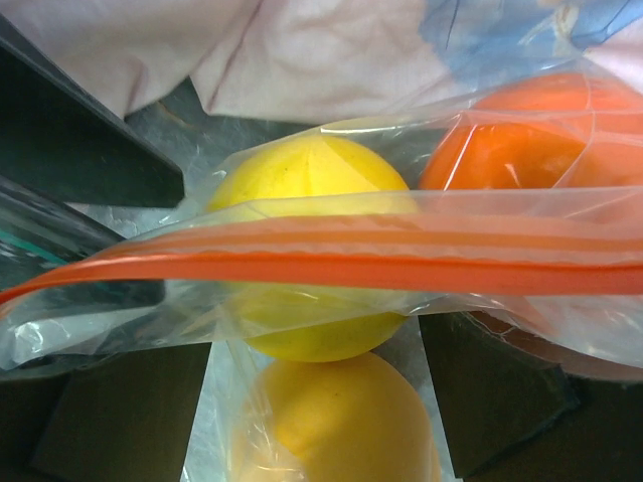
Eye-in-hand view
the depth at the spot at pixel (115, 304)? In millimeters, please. approx. 94 millimeters
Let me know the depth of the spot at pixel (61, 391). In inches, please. approx. 2.4 inches
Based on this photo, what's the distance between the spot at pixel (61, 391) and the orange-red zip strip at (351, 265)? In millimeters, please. approx. 52 millimeters
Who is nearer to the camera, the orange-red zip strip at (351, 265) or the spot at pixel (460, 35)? the orange-red zip strip at (351, 265)
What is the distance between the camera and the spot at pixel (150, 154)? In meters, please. approx. 0.117 meters
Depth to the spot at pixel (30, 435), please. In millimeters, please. approx. 57 millimeters
